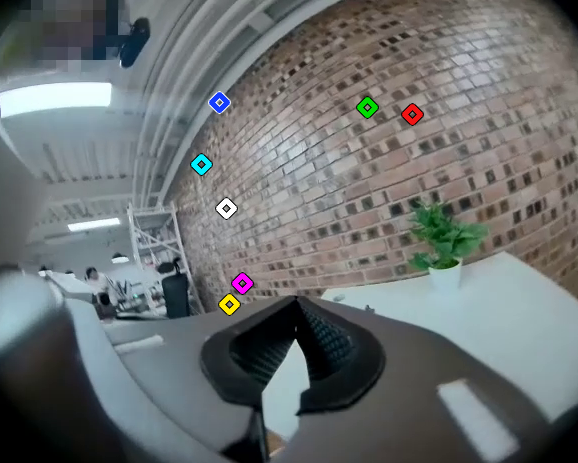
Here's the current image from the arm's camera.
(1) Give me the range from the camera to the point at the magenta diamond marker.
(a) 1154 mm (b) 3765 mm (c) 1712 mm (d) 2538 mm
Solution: a
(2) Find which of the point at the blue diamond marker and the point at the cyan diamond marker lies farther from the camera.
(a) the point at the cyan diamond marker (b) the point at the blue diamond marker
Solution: a
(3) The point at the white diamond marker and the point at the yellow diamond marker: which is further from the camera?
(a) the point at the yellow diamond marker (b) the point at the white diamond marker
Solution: a
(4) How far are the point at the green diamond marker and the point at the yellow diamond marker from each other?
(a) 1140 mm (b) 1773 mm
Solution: b
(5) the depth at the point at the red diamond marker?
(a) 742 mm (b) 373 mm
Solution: b
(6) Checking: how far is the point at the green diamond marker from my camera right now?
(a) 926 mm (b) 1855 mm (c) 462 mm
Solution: c
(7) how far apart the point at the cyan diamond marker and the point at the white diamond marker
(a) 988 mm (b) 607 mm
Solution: b
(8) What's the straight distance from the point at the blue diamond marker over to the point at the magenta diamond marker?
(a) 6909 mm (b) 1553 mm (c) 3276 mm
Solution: b
